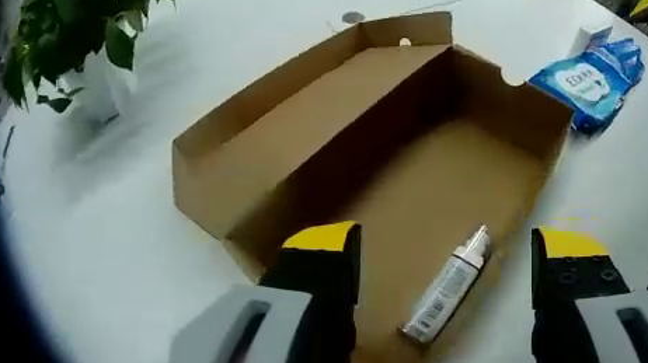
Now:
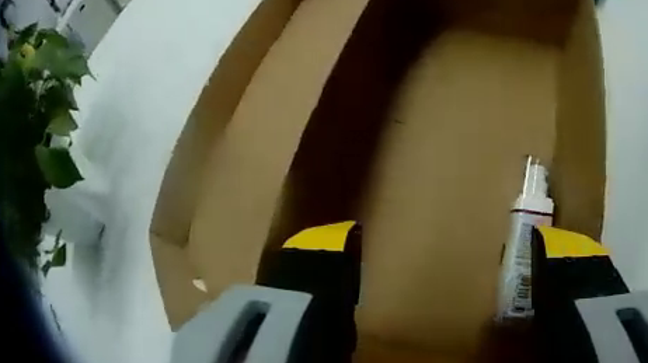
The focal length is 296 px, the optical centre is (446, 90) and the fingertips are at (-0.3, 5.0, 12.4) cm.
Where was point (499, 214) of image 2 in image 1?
[442, 258]
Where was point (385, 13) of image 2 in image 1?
[419, 87]
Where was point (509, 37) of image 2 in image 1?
[504, 138]
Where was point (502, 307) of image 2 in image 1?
[412, 320]
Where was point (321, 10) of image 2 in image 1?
[374, 65]
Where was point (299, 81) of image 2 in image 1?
[333, 111]
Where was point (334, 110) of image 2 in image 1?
[345, 145]
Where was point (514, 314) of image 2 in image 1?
[419, 327]
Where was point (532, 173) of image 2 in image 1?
[479, 236]
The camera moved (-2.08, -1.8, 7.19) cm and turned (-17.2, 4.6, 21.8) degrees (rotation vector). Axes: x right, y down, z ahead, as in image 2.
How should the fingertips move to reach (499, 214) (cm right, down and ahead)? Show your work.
Match in image 1: (442, 258)
Lens distortion: too large to triangulate
Depth by eye ≈ 19.6 cm
Right of the camera ≈ 3.7 cm
Down from the camera ≈ 8.8 cm
Offset = (right, down, depth) - fingertips = (3.7, 8.8, 19.6) - (-0.3, 5.0, 12.4) = (4.0, 3.8, 7.2) cm
Between the fingers? no
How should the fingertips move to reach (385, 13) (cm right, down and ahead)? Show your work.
Match in image 1: (419, 87)
Lens distortion: small
With the camera's turn undone = (419, 87) rotated by (17.2, -4.6, -21.8) degrees = (377, 13)
Parallax in x = 377 - 385 = -8 px, too small to triangulate
Depth by eye ≈ 21.3 cm
Right of the camera ≈ -4.6 cm
Down from the camera ≈ -5.8 cm
Offset = (right, down, depth) - fingertips = (-4.6, -5.8, 21.3) - (-0.3, 5.0, 12.4) = (-4.3, -10.8, 8.9) cm
Between the fingers? no
